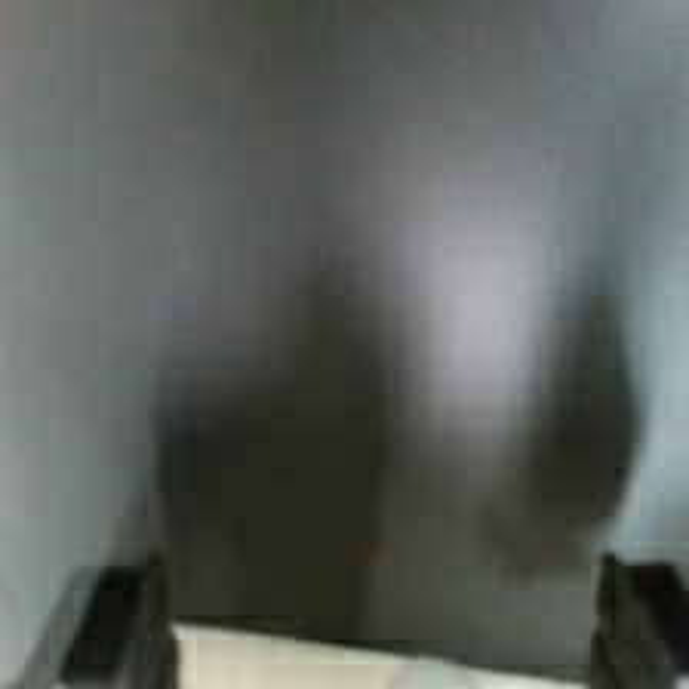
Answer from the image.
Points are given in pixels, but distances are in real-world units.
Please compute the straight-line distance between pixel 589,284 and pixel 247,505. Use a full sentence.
Pixel 247,505 lies at a distance from pixel 589,284 of about 59 mm.
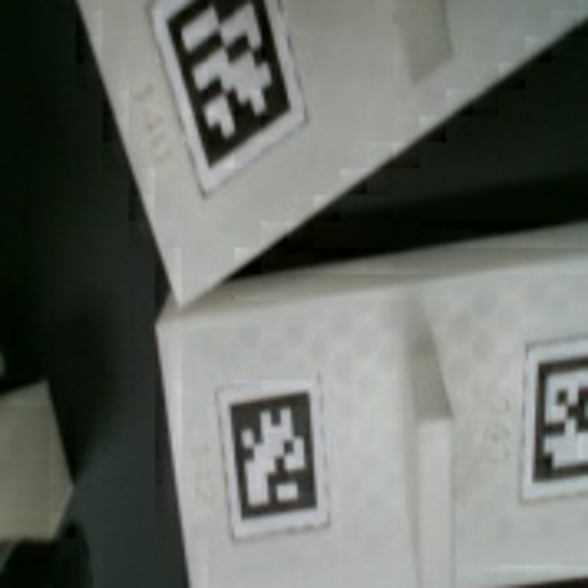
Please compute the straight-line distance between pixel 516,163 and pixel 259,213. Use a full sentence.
Pixel 259,213 lies at a distance from pixel 516,163 of about 64 mm.
